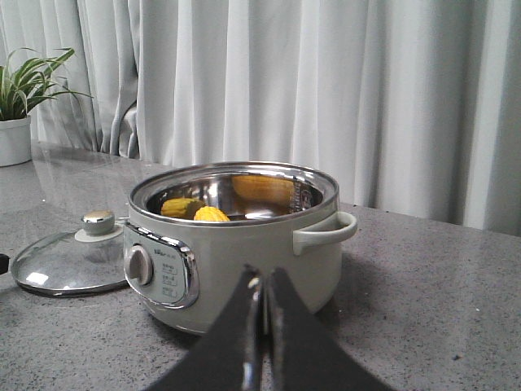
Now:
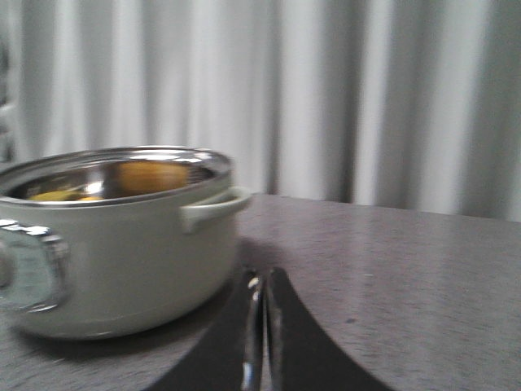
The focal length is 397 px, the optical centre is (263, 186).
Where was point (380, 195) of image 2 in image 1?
[494, 218]
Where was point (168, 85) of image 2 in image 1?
[276, 95]
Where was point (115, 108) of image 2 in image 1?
[226, 116]
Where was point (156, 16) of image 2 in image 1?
[270, 30]
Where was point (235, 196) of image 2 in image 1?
[341, 221]
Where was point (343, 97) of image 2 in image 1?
[459, 113]
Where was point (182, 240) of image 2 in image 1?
[294, 261]
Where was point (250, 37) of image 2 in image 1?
[361, 51]
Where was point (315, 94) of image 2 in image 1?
[427, 109]
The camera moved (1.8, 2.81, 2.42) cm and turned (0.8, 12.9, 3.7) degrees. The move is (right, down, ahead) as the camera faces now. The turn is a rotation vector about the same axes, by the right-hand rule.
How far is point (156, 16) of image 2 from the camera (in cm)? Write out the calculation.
In image 1: (270, 30)
Lens distortion: small
Corrected for the turn = (270, 30) rotated by (-0.8, -12.9, -3.7) degrees = (169, 35)
Shift in y = 35 − 16 = 19 px
Pixels from centre = 35 − 186 = -151 px
Depth = (focal length × move down − pixels from centre × move ahead) / shift = (397 × 2.81 − (-151) × 2.42) / 19 = (1115.57 − (-365.42)) / 19 = 1480.99 / 19 = 77.9 cm
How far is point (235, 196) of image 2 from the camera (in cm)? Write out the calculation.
In image 1: (341, 221)
Lens distortion: small
Corrected for the turn = (341, 221) rotated by (-0.8, -12.9, -3.7) degrees = (253, 224)
Shift in y = 224 − 196 = 28 px
Pixels from centre = 224 − 186 = 38 px
Depth = (focal length × move down − pixels from centre × move ahead) / shift = (397 × 2.81 − 38 × 2.42) / 28 = (1115.57 − 91.96) / 28 = 1023.61 / 28 = 36.6 cm
